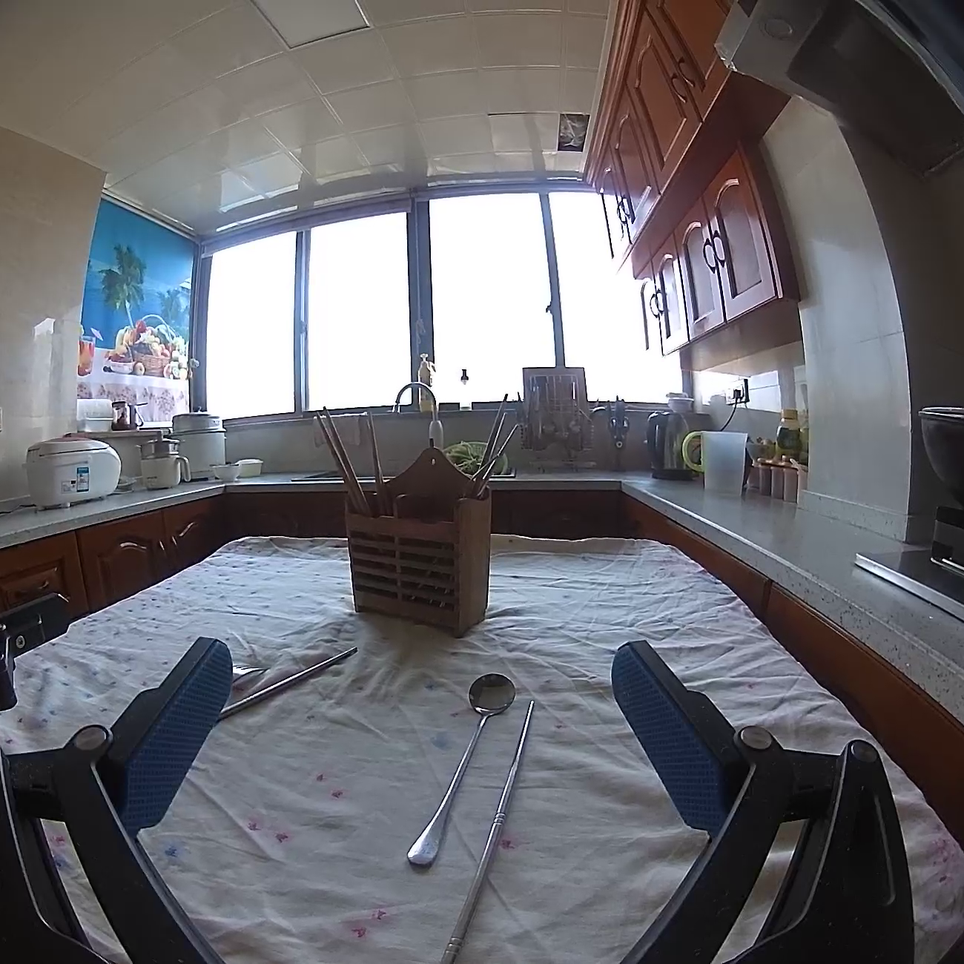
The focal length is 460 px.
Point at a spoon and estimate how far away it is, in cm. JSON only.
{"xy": [493, 691], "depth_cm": 32.0}
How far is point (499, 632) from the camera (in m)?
0.454
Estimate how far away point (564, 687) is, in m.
0.336
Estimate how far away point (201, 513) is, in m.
1.536
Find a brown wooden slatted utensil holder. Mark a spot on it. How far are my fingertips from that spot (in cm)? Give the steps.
Where the fingertips would meet: at (422, 635), depth ≈ 12.9 cm
Brown wooden slatted utensil holder: at (423, 570), depth ≈ 46.8 cm
Ahead = object depth − fingertip depth = 46.8 − 12.9 = 33.9 cm
Right of the fingertips ≈ 0.4 cm
Down from the fingertips ≈ 2.7 cm
Distance = √(ahead² + right² + down²) = √(33.9² + 0.4² + 2.7²) = 34.0 cm
